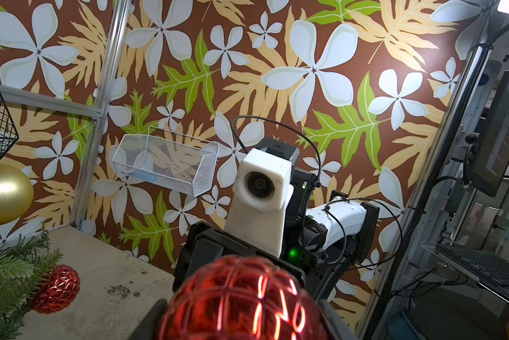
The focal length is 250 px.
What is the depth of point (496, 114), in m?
0.473
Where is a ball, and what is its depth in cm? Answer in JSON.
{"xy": [241, 331], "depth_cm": 6.1}
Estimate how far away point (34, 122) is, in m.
0.673
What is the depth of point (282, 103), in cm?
72.2
